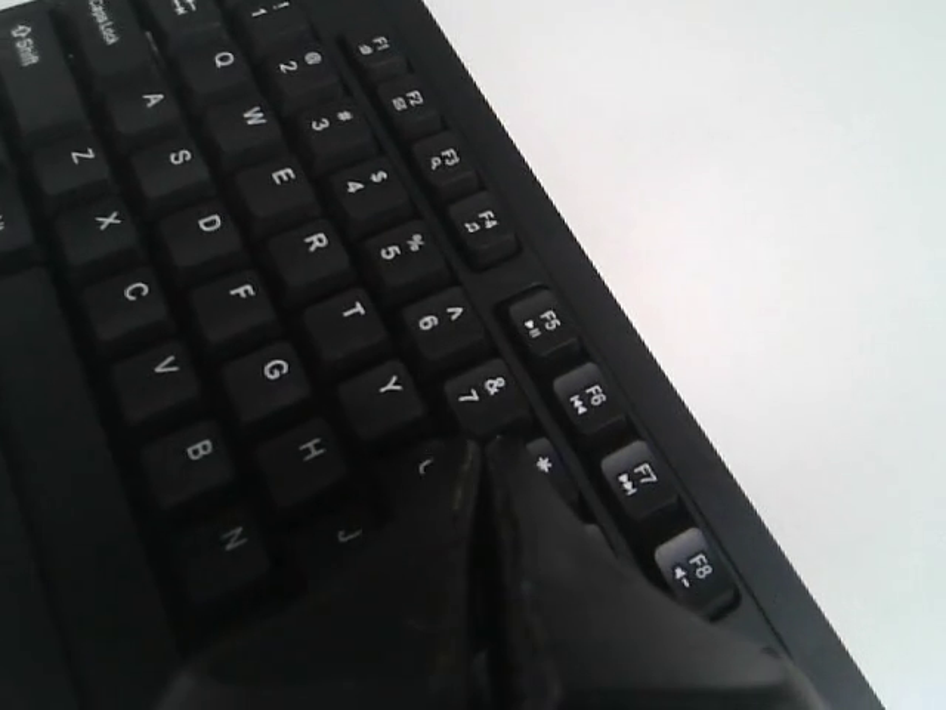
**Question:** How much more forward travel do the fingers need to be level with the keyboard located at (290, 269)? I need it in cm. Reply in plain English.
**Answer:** Counting only the direction the gripper points, the keyboard is ahead of the jaw tips by 5.1 centimeters.

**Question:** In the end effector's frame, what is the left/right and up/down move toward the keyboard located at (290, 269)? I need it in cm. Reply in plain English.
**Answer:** The alignment correction needed for the keyboard located at (290, 269) in the end effector's frame is 4.0 centimeters left and 3.0 centimeters up.

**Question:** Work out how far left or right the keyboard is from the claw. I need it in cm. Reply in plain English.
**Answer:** Seen from the wrist camera, the keyboard is offset from the fingertips by 4.0 centimeters left.

